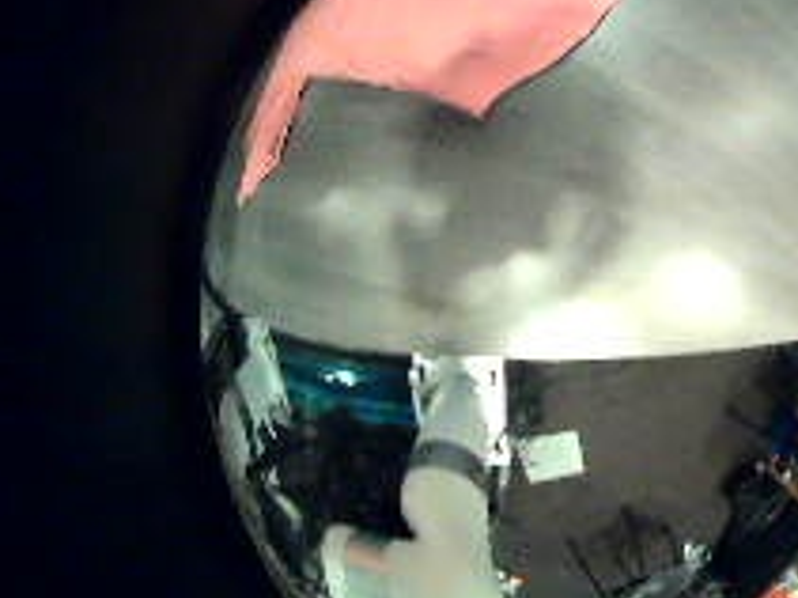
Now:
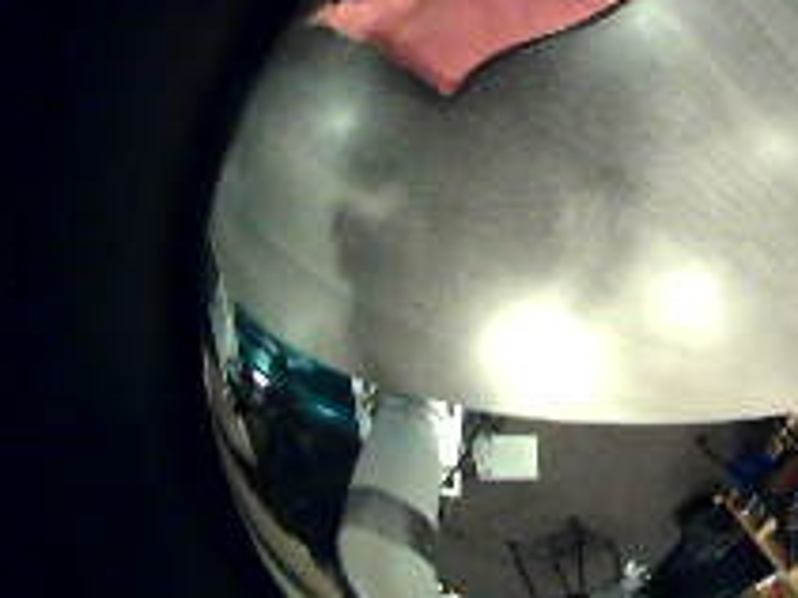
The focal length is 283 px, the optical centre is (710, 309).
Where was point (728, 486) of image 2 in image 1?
[767, 452]
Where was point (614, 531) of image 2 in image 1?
[666, 514]
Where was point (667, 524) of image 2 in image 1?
[716, 498]
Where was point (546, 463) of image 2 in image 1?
[589, 456]
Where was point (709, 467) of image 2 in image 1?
[745, 436]
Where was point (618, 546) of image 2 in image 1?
[673, 528]
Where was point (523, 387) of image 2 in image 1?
[548, 335]
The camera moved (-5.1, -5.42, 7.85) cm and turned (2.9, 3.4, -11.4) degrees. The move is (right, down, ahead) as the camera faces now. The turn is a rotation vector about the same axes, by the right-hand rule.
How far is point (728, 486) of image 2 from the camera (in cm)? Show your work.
In image 1: (767, 452)
Lens distortion: too large to triangulate
Estimated depth ≈ 193.9 cm
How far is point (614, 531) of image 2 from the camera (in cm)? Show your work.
In image 1: (666, 514)
Lens distortion: too large to triangulate
Estimated depth ≈ 150.6 cm
